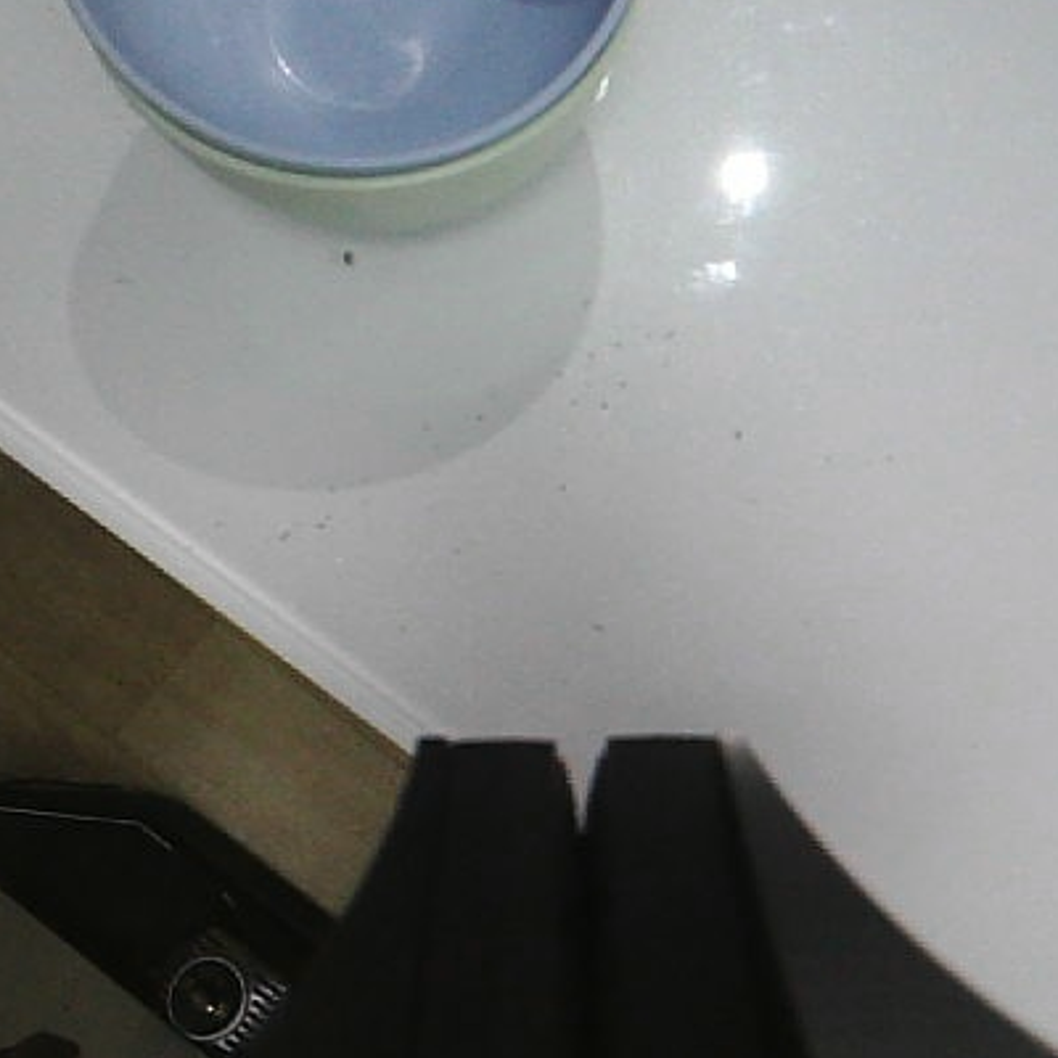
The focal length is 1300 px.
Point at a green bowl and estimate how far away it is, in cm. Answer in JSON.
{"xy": [413, 178], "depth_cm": 29.0}
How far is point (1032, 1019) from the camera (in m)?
0.29
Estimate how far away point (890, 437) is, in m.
0.33
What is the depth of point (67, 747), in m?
1.08
